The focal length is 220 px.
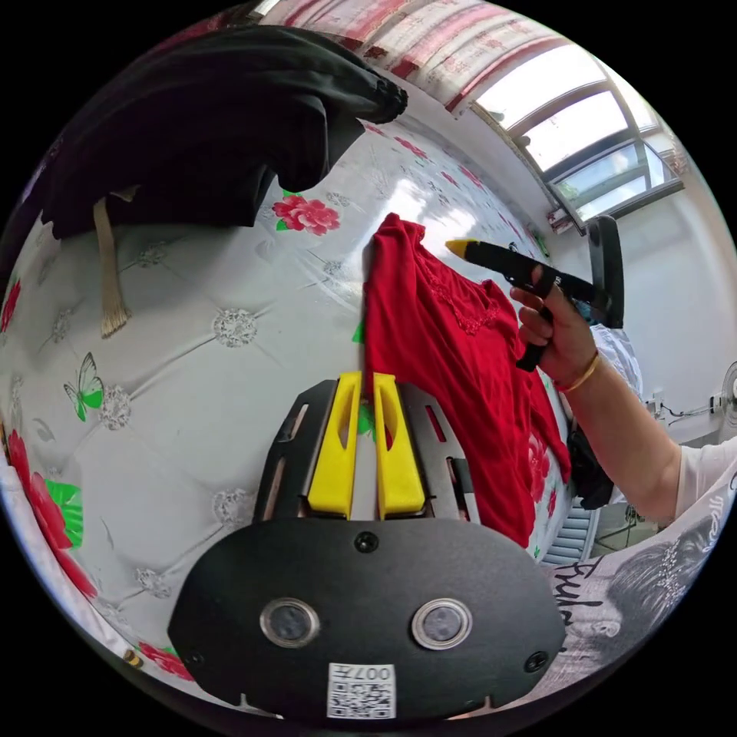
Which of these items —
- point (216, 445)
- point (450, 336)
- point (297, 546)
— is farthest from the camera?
point (450, 336)

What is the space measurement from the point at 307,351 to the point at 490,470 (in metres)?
0.294

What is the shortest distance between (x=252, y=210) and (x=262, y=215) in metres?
0.052

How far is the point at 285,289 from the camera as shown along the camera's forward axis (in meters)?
0.194

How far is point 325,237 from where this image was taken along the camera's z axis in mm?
233

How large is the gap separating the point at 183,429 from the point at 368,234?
1.039ft

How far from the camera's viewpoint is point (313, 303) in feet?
0.676

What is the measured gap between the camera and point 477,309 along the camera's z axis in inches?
14.26

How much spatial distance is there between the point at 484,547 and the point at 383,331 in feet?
0.692

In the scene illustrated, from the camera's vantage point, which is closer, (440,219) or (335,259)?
(335,259)

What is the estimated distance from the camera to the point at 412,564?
0.132 feet

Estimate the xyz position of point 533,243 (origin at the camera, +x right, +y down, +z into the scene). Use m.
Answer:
(1.366, -1.093, 1.294)

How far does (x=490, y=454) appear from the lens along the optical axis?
10.66 inches

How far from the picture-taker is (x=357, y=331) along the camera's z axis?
22.4 centimetres

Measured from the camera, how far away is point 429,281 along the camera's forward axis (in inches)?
11.88

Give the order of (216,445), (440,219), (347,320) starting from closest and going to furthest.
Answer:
(216,445) → (347,320) → (440,219)

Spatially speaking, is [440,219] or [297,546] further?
[440,219]

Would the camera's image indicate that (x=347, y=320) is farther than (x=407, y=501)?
Yes

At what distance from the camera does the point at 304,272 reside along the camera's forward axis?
0.208m

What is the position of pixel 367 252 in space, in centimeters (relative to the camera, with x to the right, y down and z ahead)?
(-0.5, -16.2, 26.1)

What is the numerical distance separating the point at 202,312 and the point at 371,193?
1.150 ft

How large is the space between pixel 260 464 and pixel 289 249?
0.710 feet

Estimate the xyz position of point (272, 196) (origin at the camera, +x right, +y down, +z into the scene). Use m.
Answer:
(-0.129, -0.233, 0.208)
